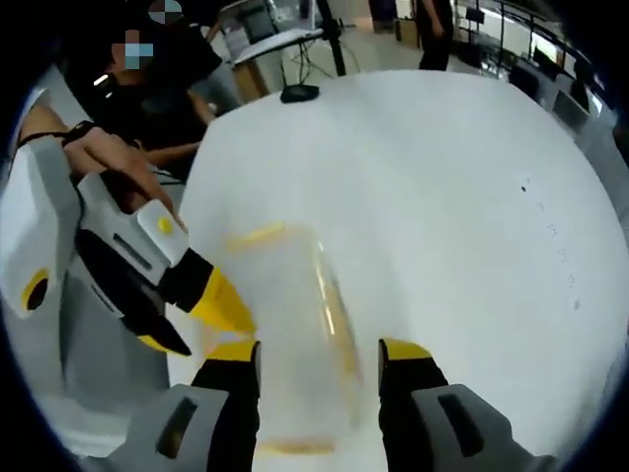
[request] What distance is the point at (293, 384) from the camera at, in centimeters?
[reply] 16.9 cm
[request] If I'm looking through this camera, how far away is the point at (362, 326), in centimeters?
[reply] 18.3 cm
[request] The point at (252, 117) and the point at (350, 415): which is further from the camera?
[reply] The point at (252, 117)
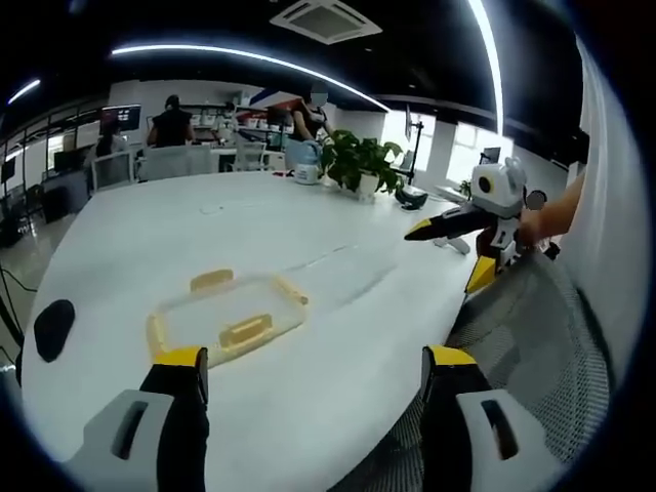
[request] What distance is the point at (178, 157) from the camera at, in centimeters?
[reply] 110.9 cm
[request] If I'm looking through this camera, how far away is the point at (258, 252), in centimeters?
[reply] 38.0 cm
[request] The point at (392, 126) and the point at (198, 221): which is further from the camera?
[reply] The point at (392, 126)
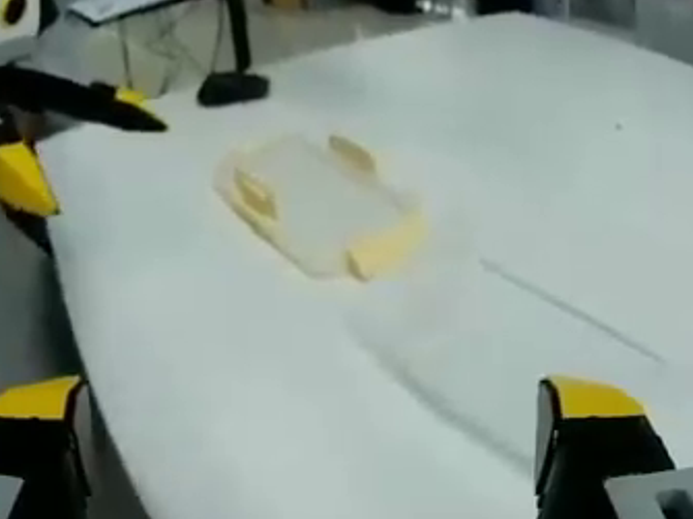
[request] What distance is the point at (251, 447) from the camera at, in centimeters?
[reply] 20.4 cm
[request] If I'm looking through this camera, how far away is the point at (576, 102), in centimeters?
[reply] 51.9 cm
[request] The point at (139, 162) and the point at (598, 205): which is further from the camera?
[reply] The point at (139, 162)
